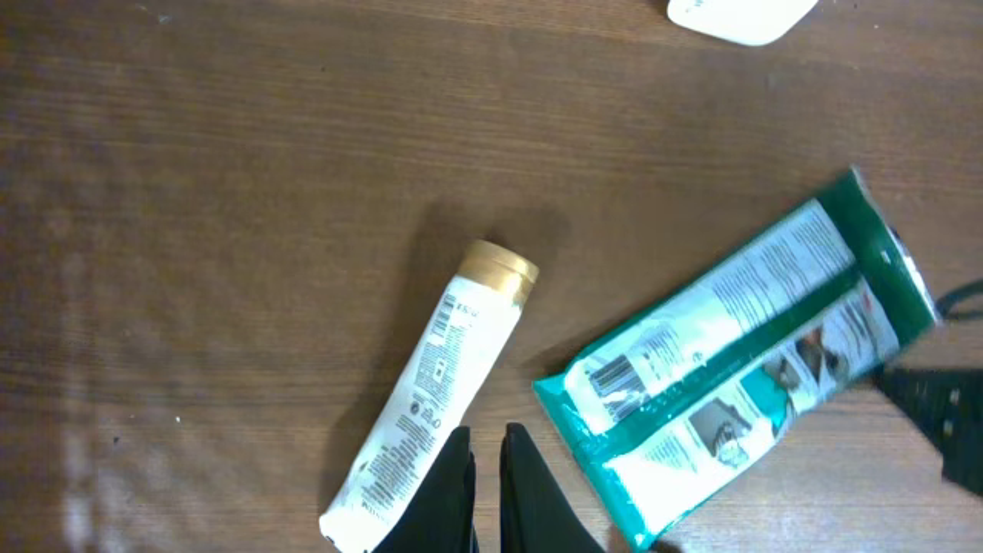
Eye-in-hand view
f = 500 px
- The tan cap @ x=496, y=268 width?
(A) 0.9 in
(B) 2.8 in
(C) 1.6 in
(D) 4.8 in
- (A) 0.9 in
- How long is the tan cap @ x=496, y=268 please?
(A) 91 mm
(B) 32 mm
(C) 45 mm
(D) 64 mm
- (C) 45 mm
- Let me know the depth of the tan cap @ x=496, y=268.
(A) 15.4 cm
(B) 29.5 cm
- (B) 29.5 cm
